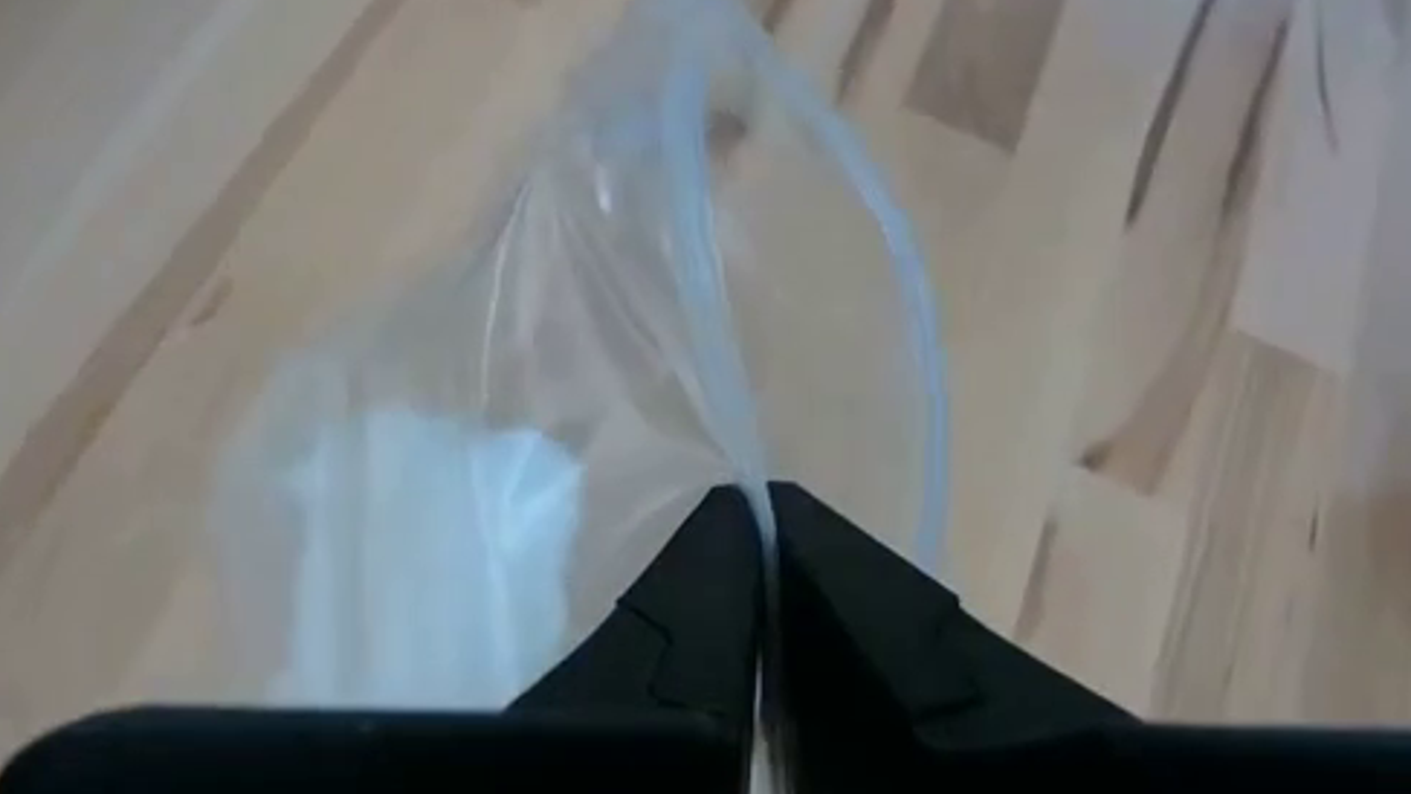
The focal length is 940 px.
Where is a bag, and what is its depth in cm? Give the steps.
Position in the image: (670, 343)
Opposite edges: (236, 440), (907, 228)
Apparent size = √((907 - 236)² + (440 - 228)²) = 704 px
Real size ≈ 22.3 cm
Depth = focal length · real size / apparent size = 940 · 22.3 / 704 = 29.8 cm
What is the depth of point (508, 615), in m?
0.254
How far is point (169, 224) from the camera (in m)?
0.287
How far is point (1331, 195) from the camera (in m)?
0.344
